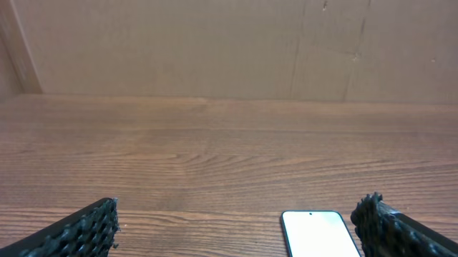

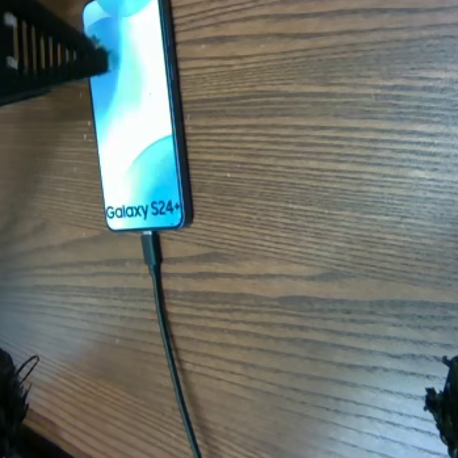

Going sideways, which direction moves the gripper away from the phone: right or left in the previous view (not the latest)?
left
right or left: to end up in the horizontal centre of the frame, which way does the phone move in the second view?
right
